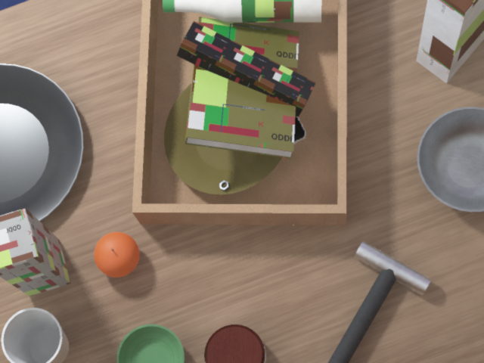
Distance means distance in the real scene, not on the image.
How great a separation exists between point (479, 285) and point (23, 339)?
2.129ft

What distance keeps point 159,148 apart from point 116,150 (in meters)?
0.065

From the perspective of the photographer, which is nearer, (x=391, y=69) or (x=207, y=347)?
(x=207, y=347)

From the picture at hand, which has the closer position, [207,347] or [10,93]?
[207,347]

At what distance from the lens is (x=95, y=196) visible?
1757mm

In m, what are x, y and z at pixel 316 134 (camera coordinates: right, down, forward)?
(0.110, -0.070, 1.752)

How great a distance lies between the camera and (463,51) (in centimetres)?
169.9

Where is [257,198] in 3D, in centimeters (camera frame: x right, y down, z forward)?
(2.3, 2.5, 173.4)

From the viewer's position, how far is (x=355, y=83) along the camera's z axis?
1.771 meters

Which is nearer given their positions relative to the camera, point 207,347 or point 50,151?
point 207,347

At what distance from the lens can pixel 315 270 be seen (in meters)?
1.703

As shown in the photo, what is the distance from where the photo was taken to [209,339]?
1.656 metres

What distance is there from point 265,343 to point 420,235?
10.66 inches

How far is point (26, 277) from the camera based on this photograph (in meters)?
1.615

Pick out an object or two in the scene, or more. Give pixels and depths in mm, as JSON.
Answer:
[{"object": "box", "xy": [30, 254], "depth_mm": 1535}, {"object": "hammer", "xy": [376, 296], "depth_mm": 1661}]

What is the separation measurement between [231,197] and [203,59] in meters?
0.208

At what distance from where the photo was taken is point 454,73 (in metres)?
1.763

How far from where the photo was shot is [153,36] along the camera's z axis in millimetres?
1781
